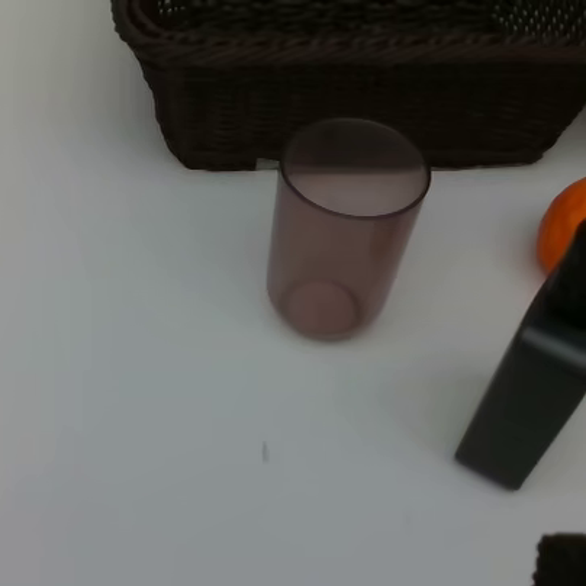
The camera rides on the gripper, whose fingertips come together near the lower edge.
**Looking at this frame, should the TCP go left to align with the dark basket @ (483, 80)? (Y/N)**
N

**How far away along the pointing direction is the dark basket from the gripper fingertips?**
0.380 m

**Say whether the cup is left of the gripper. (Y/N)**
N

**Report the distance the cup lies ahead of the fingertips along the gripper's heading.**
0.304 m

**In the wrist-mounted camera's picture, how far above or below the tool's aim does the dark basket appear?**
up: 0.025 m

